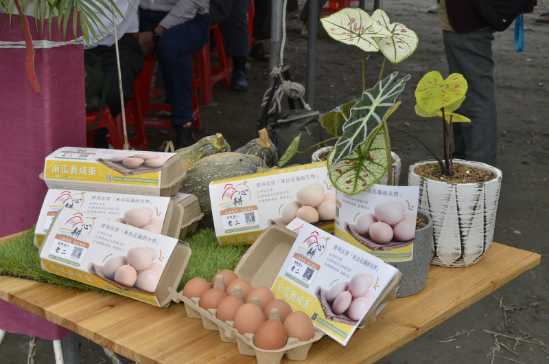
Looking at this photo, what's the depth of the white textured planter near [459, 214], in m? -> I'd estimate 1.47 metres.
Is the egg carton near [245, 339] nearer to the point the photo was taken from than point [49, 26]? -> yes
What's the distance from my viewpoint to the gray concrete pot near [418, 260], in m? -> The gray concrete pot near [418, 260] sits about 1.42 metres away.
What distance is point [424, 239] from the camera at, in m? -> About 1.41 metres.
How far away does the open egg carton near [265, 276] sit from the point where this was shot, in m? -> Its depth is about 1.47 metres.
